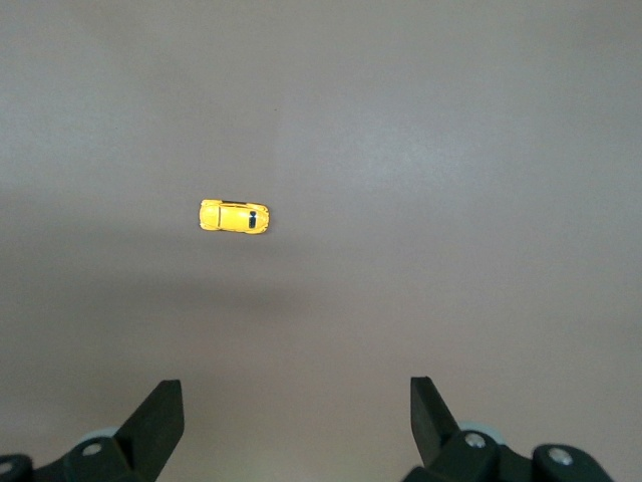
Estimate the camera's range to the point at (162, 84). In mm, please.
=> 584 mm.
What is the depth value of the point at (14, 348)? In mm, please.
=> 638 mm.
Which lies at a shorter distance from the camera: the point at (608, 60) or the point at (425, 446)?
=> The point at (425, 446).
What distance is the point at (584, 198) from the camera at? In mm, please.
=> 603 mm.
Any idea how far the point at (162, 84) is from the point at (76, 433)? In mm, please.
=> 597 mm.
